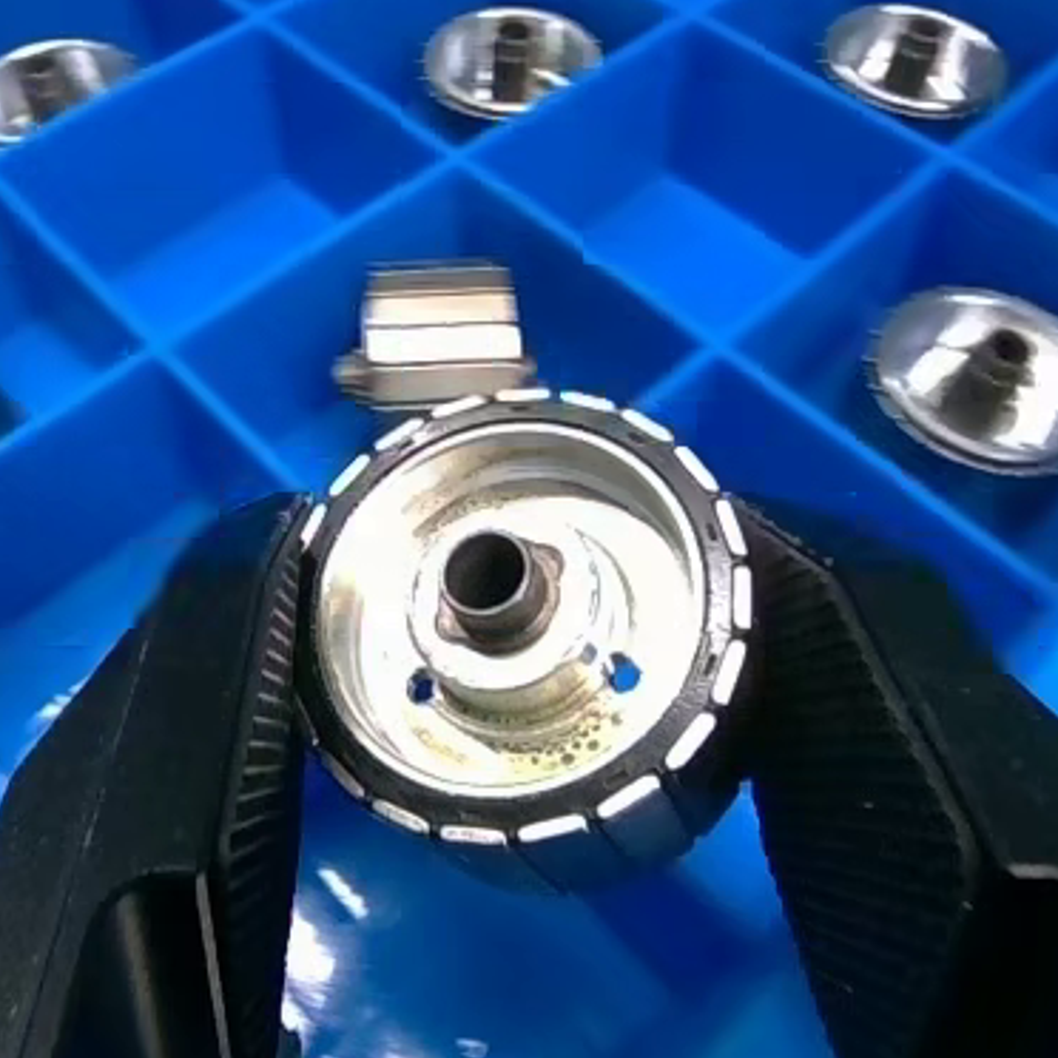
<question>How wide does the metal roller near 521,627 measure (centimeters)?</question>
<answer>About 3.3 centimeters, judging by the image.</answer>
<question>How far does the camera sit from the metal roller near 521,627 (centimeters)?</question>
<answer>The depth is 8.2 centimeters.</answer>
